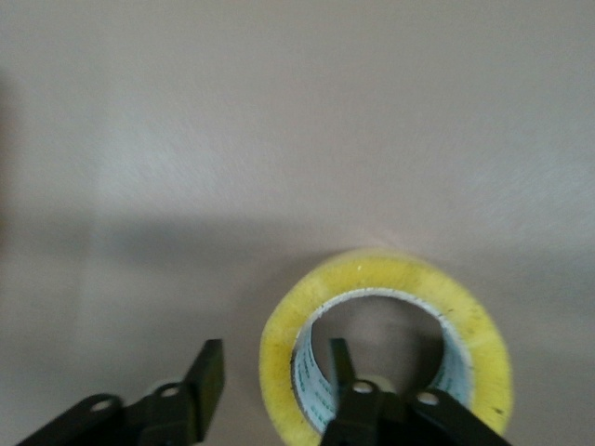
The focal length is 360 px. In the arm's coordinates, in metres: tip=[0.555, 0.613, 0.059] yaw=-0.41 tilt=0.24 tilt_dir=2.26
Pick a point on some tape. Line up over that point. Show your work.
Tape: pixel (279, 358)
Where the gripper would land: (281, 347)
Offset right in the image ~ -0.001 m
Offset up in the image ~ -0.006 m
Image right, in the arm's axes = (cos(yaw), sin(yaw)) = (cos(-0.41), sin(-0.41)) = (0.917, -0.399)
Image up, in the arm's axes = (-sin(yaw), cos(yaw)) = (0.399, 0.917)
Move = offset right * image right + offset up * image up = -0.001 * (0.917, -0.399) + (-0.006) * (0.399, 0.917) = (-0.003, -0.005) m
New position = tip + move = (0.555, 0.613) + (-0.003, -0.005) = (0.552, 0.608) m
Distance to move = sqrt((-0.003)**2 + (-0.005)**2) = 0.006 m
Lined up already (within 0.02 m)? 0.006 < 0.02, so yes
